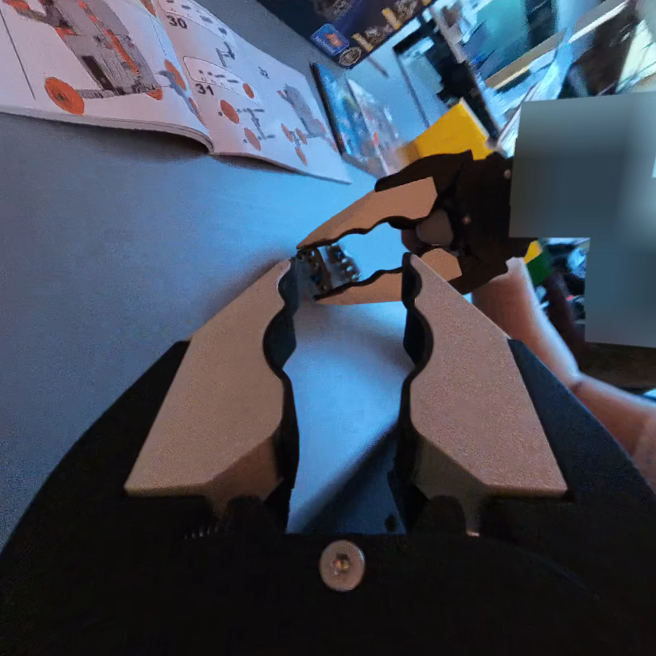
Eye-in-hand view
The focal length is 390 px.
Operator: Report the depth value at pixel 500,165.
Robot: Somewhere near 24.6 cm.
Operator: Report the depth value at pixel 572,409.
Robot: Somewhere near 7.5 cm.
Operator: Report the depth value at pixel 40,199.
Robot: Somewhere near 15.5 cm.
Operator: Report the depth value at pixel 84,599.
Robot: Somewhere near 5.6 cm.
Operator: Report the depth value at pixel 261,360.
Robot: Somewhere near 9.0 cm.
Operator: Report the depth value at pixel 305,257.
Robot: Somewhere near 25.9 cm.
